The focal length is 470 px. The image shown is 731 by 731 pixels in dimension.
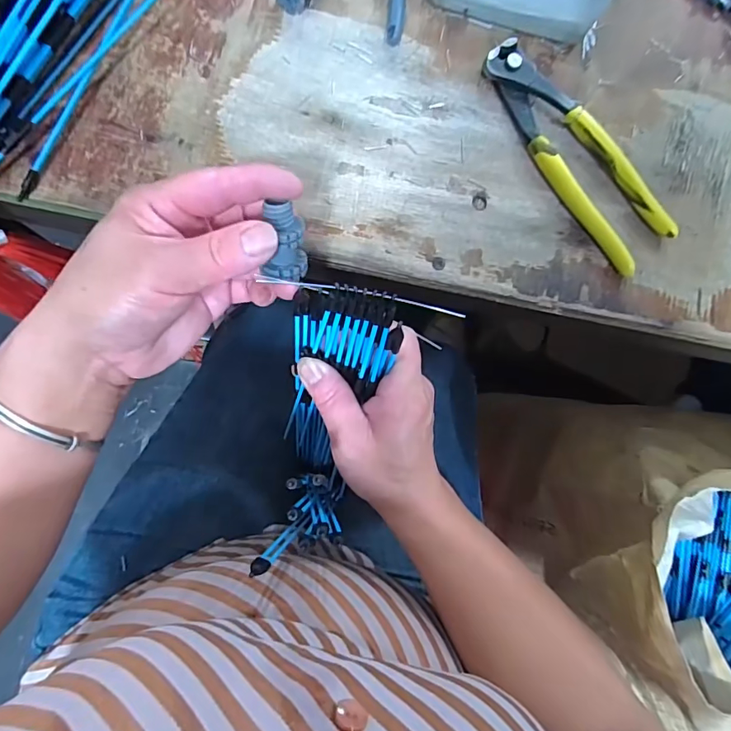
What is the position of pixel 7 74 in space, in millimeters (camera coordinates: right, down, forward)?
(-184, -149, 239)

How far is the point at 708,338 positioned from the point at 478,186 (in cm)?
18.2

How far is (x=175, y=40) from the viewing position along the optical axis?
28.3 centimetres

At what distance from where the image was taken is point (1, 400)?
20.3cm

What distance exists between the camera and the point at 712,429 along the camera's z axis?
1.551 ft

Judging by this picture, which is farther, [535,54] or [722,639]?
[722,639]

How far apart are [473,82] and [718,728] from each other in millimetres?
449

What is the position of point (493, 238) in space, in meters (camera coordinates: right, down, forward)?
(0.082, -0.081, 0.297)

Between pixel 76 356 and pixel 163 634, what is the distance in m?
0.123

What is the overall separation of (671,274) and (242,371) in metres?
0.337

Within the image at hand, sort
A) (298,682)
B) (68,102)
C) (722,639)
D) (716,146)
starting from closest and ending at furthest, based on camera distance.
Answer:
(298,682)
(68,102)
(716,146)
(722,639)

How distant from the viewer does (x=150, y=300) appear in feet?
0.643

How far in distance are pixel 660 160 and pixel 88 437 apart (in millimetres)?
396

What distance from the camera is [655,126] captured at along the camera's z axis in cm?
32.5

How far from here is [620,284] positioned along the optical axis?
30.5 cm

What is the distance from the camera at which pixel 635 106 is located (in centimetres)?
32.4

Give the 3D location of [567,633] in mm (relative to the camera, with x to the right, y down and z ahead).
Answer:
(116, 155, 269)

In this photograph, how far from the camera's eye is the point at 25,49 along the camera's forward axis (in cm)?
24.5

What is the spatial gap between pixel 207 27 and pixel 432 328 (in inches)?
24.79

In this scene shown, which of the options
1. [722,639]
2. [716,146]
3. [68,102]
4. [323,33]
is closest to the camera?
[68,102]

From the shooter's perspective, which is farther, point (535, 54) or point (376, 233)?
point (535, 54)

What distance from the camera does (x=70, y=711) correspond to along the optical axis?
0.511 feet

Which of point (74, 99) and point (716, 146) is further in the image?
point (716, 146)
